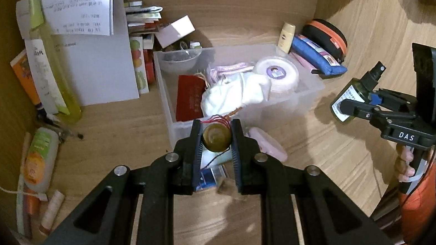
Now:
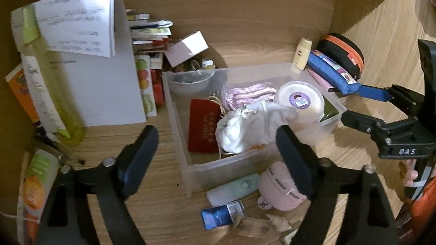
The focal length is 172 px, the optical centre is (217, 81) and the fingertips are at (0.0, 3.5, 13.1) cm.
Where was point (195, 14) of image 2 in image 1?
[184, 0]
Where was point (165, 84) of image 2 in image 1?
[156, 62]
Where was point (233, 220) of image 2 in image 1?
[216, 181]
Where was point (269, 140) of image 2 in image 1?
[246, 103]
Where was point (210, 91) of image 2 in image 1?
[197, 70]
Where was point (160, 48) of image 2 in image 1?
[151, 30]
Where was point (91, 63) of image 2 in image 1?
[91, 44]
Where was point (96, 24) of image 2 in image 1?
[98, 8]
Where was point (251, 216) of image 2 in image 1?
[232, 178]
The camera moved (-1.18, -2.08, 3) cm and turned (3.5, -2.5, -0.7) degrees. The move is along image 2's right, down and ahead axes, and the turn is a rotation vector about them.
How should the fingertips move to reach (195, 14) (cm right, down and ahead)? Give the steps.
Same point in image 1: (184, 0)
Lens distortion: small
Without the rotation = (184, 0) rotated by (-3.5, 2.5, 0.7) degrees = (193, 13)
Parallax in x = 193 - 195 = -2 px, too small to triangulate
Estimated depth ≈ 32.3 cm
Right of the camera ≈ -4.2 cm
Down from the camera ≈ -13.4 cm
From the fingertips = (right, down, depth) - fingertips = (-4.2, -13.4, 32.3) - (0.0, 3.5, 13.1) = (-4.2, -16.9, 19.2) cm
Is that point where the fingertips would close? no
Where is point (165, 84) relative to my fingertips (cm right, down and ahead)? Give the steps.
Same point in image 1: (156, 62)
Lens distortion: too large to triangulate
Estimated depth ≈ 22.4 cm
Right of the camera = (x - centre x) * depth / focal length = (165 - 217) * 22.4 / 172 = -6.8 cm
Down from the camera = (y - centre y) * depth / focal length = (84 - 81) * 22.4 / 172 = 0.4 cm
From the fingertips = (right, down, depth) - fingertips = (-6.8, 0.4, 22.4) - (0.0, 3.5, 13.1) = (-6.8, -3.1, 9.3) cm
Is that point where the fingertips would close? no
